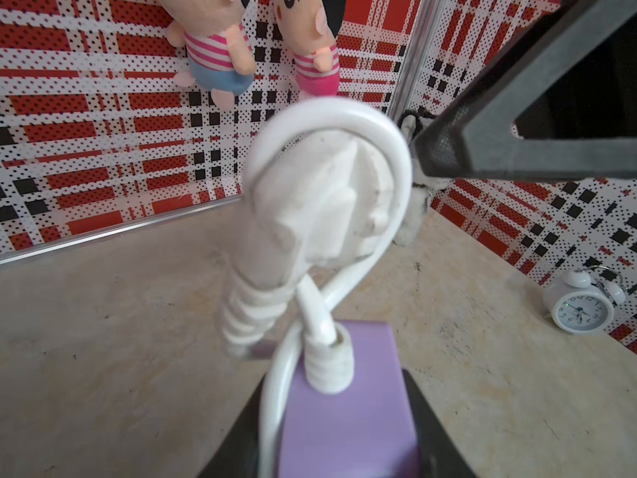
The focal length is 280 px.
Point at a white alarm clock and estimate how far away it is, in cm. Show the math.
Pixel: (579, 299)
Edge pixels: (579, 269), (590, 333)
Apparent span = sqrt((590 - 579)^2 + (333 - 269)^2) = 65 px
Physical span ≈ 10.8 cm
Depth = focal length * physical span / apparent span = 280 * 10.8 / 65 = 46.5 cm
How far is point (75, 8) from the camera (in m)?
0.311
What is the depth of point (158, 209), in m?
0.516
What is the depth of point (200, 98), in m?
0.456
